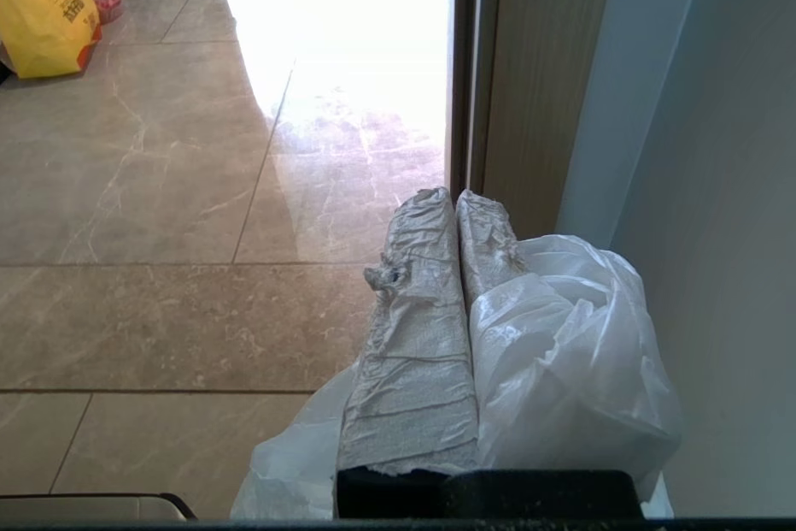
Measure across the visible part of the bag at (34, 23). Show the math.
True span ≈ 25.4 cm
Edge pixels: (0, 36), (93, 2)
Apparent span = √((93 - 0)² + (36 - 2)²) = 99 px
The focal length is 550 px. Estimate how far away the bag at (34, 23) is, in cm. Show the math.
Depth = focal length · true span / apparent span = 550 · 25.4 / 99 = 141.1 cm
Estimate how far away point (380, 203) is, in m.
1.10
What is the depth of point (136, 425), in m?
0.80
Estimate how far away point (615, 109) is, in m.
0.47
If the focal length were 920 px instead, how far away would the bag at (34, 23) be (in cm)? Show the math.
Depth = focal length · true span / apparent span = 920 · 25.4 / 99 = 236.0 cm
